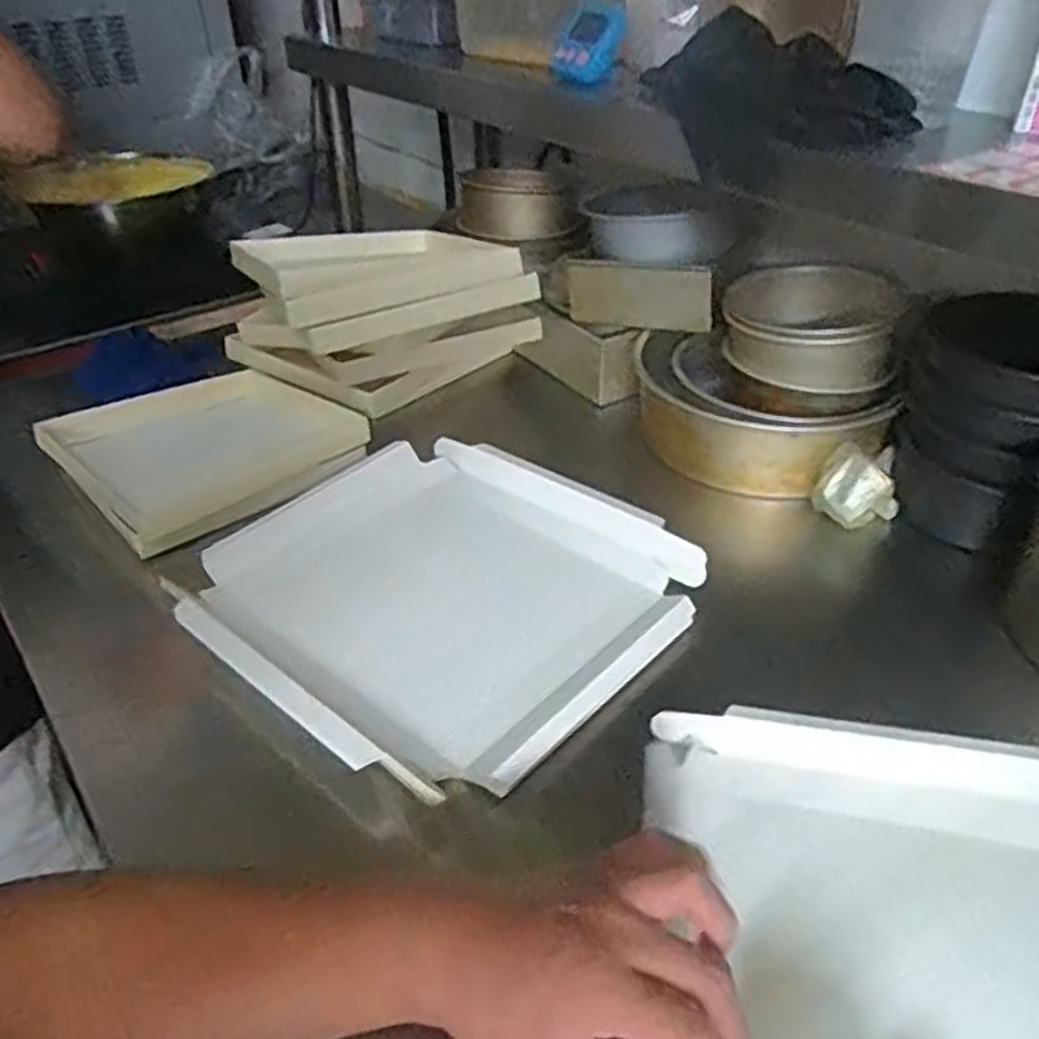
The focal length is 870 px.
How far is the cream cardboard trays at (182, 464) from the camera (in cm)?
82.0
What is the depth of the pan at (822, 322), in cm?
83.4
